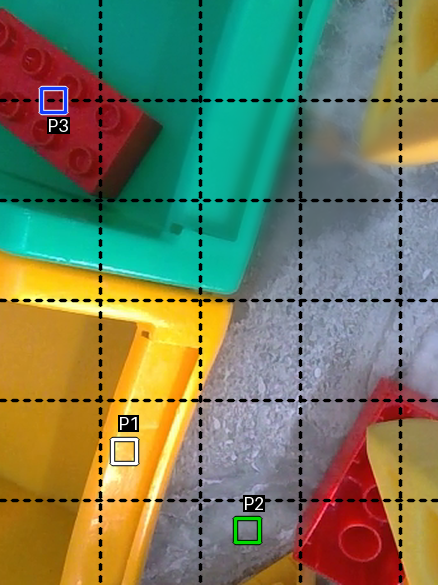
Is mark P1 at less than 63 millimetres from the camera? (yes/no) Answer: no
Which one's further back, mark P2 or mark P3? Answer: mark P2
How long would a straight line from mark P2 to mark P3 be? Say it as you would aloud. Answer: one hundred sixty-eight millimetres
